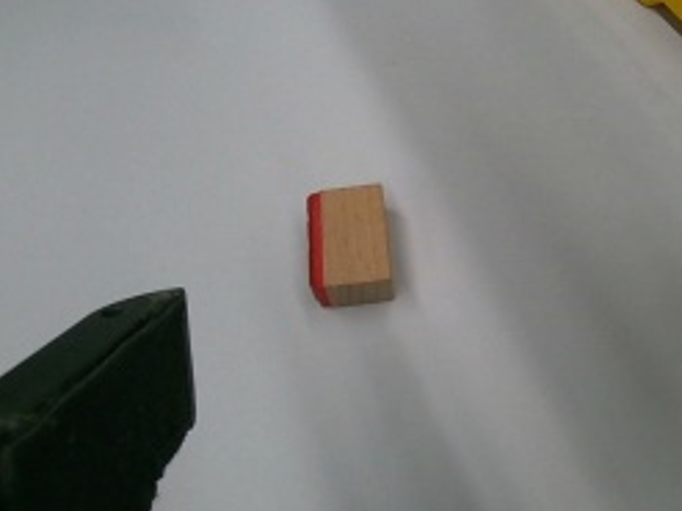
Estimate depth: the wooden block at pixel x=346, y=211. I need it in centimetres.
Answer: 19 cm
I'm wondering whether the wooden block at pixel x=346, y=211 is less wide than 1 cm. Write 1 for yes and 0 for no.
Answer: 0
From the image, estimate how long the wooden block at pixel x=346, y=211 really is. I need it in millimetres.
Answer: 37 mm
